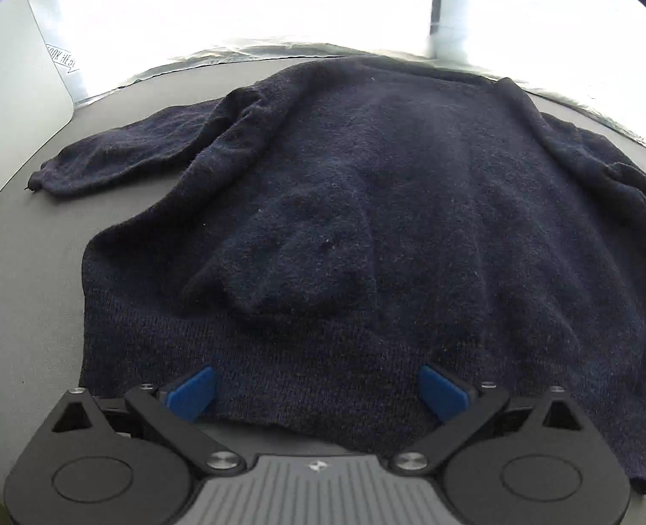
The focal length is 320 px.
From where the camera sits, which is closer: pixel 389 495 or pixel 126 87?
pixel 389 495

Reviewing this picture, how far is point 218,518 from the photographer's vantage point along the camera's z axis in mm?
39

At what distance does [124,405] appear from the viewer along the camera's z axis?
7.9 centimetres

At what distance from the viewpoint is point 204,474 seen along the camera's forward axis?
53 mm

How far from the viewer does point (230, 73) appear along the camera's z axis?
1.692 ft

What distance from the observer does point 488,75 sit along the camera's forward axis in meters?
0.454

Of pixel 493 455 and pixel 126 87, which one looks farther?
pixel 126 87

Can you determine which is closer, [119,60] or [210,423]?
[210,423]

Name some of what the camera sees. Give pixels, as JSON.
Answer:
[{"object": "grey table", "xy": [26, 281]}, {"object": "dark navy knitted sweater", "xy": [381, 187]}]

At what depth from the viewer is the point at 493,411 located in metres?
0.076

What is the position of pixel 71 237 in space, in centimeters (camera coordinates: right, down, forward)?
(-26.9, -3.4, 26.2)

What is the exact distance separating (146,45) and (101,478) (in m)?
0.841

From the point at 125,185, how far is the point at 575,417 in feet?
1.328

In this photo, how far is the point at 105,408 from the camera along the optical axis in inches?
2.93

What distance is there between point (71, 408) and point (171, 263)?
0.129 metres

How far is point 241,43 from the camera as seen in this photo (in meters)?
0.546

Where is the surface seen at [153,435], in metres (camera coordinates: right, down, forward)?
(-0.047, 0.046, 0.068)

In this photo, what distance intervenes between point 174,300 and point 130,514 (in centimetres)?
14.9
